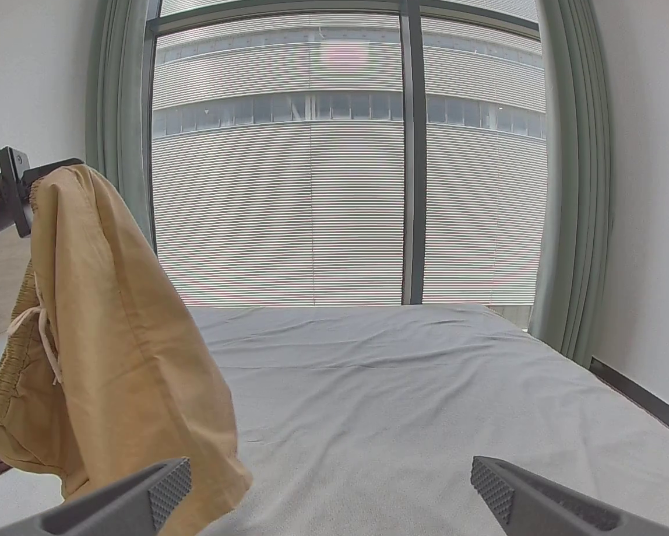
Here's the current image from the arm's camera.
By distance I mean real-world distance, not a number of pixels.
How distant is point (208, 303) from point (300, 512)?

It comes to 1437 mm.

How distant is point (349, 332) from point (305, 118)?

It comes to 1130 mm.

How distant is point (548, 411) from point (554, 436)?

It comes to 98 mm.

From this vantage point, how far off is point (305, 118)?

About 1522 mm.

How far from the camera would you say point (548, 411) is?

It's roughly 533 mm from the lens.

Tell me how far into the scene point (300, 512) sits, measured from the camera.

Around 334 mm.

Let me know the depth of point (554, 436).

Around 447 mm.

